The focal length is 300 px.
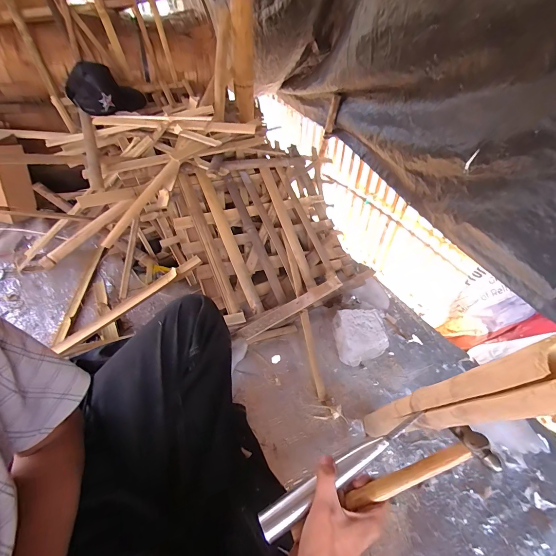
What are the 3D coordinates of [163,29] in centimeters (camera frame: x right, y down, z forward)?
(-42.3, -92.2, 110.4)

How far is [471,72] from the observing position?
1.046 metres

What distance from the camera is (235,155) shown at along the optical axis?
982 mm

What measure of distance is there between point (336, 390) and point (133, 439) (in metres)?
0.449

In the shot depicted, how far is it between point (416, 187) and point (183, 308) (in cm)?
128.0

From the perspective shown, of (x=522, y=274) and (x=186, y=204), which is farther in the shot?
(x=522, y=274)

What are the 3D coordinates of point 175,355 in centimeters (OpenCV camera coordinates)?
(-17.6, 13.3, 50.9)

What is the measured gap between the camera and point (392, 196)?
169.6 cm

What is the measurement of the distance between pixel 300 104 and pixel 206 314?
214.3cm

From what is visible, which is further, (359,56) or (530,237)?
(359,56)

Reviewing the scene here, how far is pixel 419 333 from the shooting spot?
33.96 inches

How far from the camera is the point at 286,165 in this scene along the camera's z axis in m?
1.020

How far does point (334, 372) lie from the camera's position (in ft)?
2.438

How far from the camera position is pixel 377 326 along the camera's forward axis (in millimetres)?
759

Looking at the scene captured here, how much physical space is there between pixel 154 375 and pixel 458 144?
1.203m

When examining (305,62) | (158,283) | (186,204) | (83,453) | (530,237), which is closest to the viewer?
(83,453)

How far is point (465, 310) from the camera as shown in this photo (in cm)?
133.3

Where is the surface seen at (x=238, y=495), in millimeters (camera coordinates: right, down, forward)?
(-63, 344, 471)

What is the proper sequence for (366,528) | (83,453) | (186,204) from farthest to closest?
(186,204), (83,453), (366,528)

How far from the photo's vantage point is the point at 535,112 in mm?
921

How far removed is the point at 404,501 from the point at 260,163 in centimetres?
94.1

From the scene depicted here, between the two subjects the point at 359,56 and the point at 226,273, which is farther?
the point at 359,56

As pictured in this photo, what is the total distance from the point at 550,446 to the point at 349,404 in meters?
0.439
